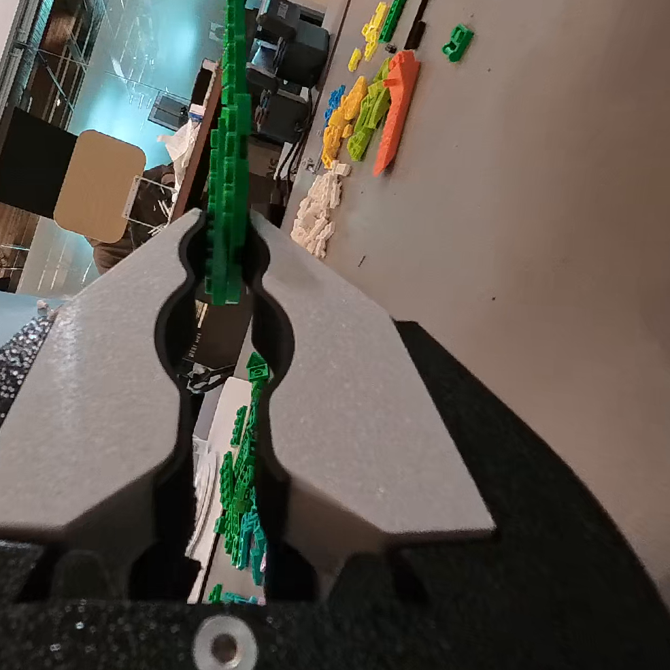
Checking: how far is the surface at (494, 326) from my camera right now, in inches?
Around 7.0 in
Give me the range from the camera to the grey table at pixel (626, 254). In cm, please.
Around 13.8 cm
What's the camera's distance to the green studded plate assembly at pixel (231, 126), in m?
Around 0.111 m
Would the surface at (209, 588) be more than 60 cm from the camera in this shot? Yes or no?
No
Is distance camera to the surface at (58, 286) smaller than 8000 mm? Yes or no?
Yes
